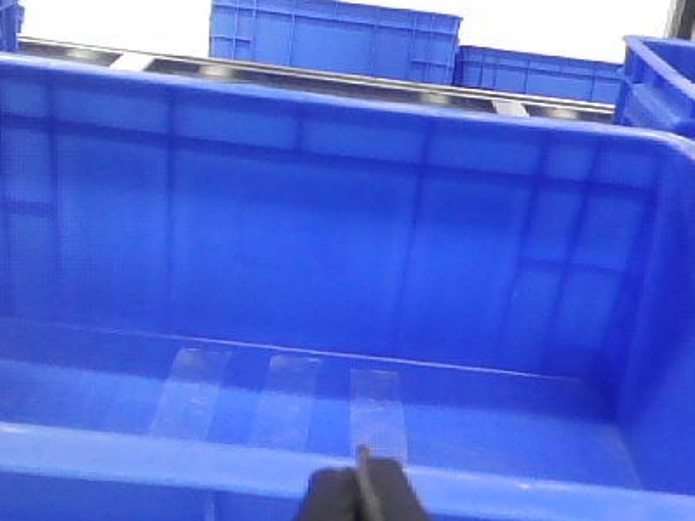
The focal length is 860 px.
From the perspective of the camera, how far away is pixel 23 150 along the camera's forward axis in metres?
0.47

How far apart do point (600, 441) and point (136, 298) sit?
0.28 m

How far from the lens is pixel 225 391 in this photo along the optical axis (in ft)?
1.58

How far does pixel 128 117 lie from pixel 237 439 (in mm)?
182

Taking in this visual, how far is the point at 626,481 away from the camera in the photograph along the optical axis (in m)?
0.45

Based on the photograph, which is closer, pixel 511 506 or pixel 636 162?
pixel 511 506

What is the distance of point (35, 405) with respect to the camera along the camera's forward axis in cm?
45.3

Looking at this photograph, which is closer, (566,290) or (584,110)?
(566,290)

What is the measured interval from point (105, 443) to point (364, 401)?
31.0 cm

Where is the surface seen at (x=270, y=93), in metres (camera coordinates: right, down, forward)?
(-0.041, -0.089, 0.464)

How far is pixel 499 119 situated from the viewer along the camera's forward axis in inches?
18.43

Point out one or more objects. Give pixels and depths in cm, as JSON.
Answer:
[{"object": "box", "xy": [53, 441], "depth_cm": 18.5}]

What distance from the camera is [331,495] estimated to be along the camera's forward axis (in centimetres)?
10.0

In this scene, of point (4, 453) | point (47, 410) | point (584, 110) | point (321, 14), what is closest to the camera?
point (4, 453)

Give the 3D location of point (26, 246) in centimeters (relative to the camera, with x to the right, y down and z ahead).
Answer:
(-18.6, -0.8, 49.9)

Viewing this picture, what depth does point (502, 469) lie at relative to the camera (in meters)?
0.45

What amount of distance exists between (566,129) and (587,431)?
170 millimetres

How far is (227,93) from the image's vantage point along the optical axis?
459 mm
